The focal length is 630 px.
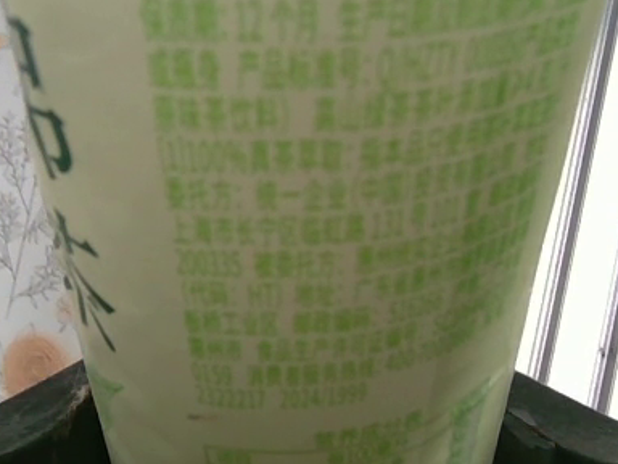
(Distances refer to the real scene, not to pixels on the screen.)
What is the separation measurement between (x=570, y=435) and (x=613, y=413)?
261 mm

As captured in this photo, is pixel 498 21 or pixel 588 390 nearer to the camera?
pixel 498 21

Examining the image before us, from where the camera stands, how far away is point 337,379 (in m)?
0.061

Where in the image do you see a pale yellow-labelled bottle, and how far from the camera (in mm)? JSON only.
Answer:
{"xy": [314, 181], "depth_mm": 51}

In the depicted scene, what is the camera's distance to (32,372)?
365 mm

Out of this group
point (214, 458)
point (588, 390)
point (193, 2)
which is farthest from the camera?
point (588, 390)

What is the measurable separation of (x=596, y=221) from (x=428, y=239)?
0.965 ft

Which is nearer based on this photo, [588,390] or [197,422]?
[197,422]

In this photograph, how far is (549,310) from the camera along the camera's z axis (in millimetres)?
317

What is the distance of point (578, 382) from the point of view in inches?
12.20

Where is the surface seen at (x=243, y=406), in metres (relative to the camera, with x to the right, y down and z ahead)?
(-0.007, 0.017, 0.062)

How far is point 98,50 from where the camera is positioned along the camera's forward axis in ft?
0.157

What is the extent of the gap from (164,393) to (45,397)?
0.035m

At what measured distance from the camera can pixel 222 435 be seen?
0.065 m

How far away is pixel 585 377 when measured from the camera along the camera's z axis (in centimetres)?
31.0

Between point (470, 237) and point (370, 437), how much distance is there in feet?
0.078

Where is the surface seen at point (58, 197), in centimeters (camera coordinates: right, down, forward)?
(-2.4, -0.3, 6.0)

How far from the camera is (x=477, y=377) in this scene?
7.1 cm
